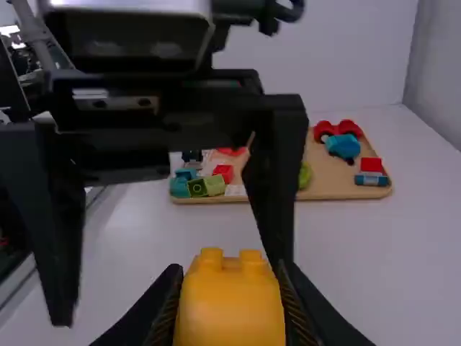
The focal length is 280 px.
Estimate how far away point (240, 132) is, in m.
0.154
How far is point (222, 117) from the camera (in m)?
0.136
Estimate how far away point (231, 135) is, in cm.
15.6
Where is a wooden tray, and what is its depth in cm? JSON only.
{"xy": [332, 180], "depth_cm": 48.3}
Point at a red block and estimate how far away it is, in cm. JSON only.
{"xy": [226, 169], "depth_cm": 52.4}
